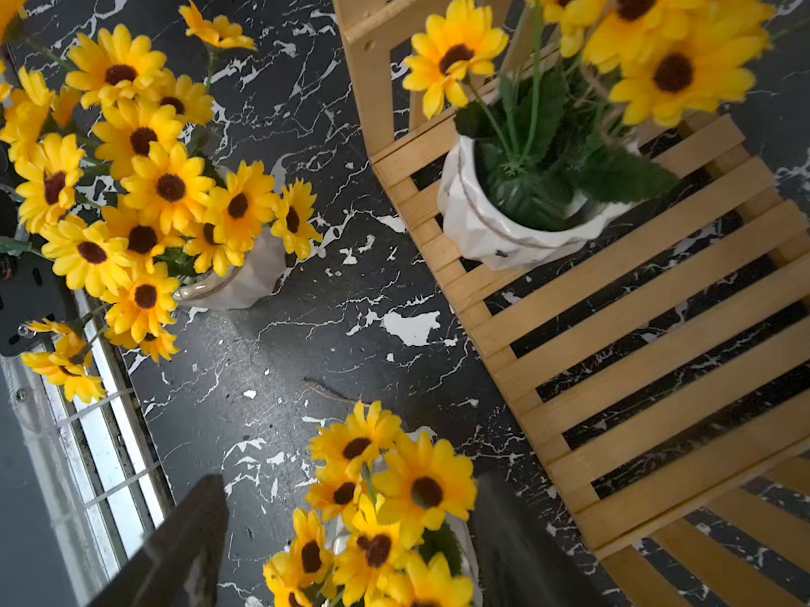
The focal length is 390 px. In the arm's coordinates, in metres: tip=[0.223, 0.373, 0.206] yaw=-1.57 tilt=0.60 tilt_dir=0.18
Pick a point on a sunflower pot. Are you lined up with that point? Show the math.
Sunflower pot: at (493, 240)
Spot straight below the gripper: (369, 437)
Error right in the picture ≈ 0.060 m
Error up in the picture ≈ 0.080 m
Picture right, in the arm's axes = (cos(yaw), sin(yaw)) = (cos(-1.57), sin(-1.57)) = (0.001, -1.000)
Picture up, in the arm's axes = (-sin(yaw), cos(yaw)) = (1.000, 0.001)
Move = error right × picture right + error up × picture up = 0.060 × (0.001, -1.000) + 0.080 × (1.000, 0.001) = (0.080, -0.060) m
Target = tip + move = (0.223, 0.373) + (0.080, -0.060) = (0.303, 0.313) m
Distance to move = √(0.080² + (-0.060)²) = 0.100 m
Lined up (within 0.02 m)? 0.100 ≥ 0.02, so no
